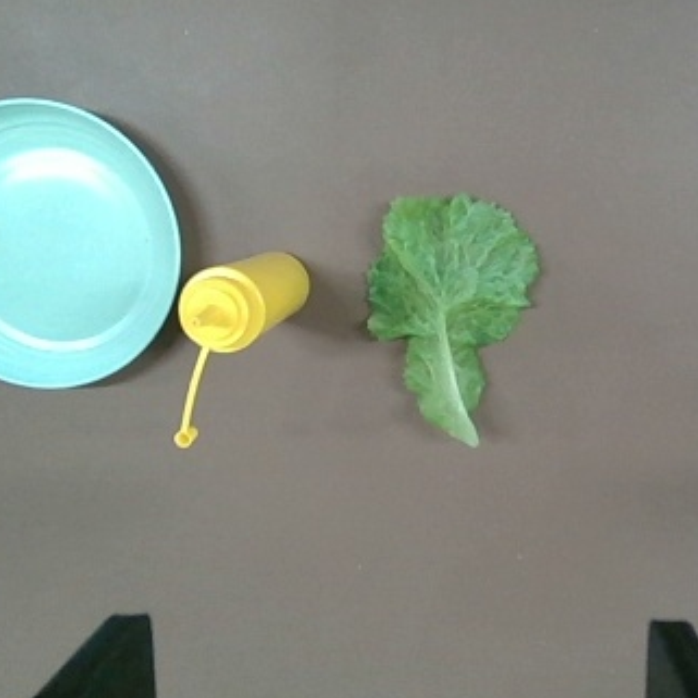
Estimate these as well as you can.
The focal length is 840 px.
(1) Pushing the leaf from its left side in the image, would it travel toward the middle or the edge of the photo?
(A) the edge
(B) the middle
Solution: A
(2) Suppose a hand presses on the camera-view right side of the yellow squeeze bottle near column 233, row 303 and shoves it sideways; will the yellow squeeze bottle near column 233, row 303 go toward the gripper or away from the gripper?
(A) away from the gripper
(B) toward the gripper
Solution: A
(3) In the camera image, is it false that the leaf isn't on the yellow squeeze bottle near column 233, row 303's right?
(A) no
(B) yes
Solution: B
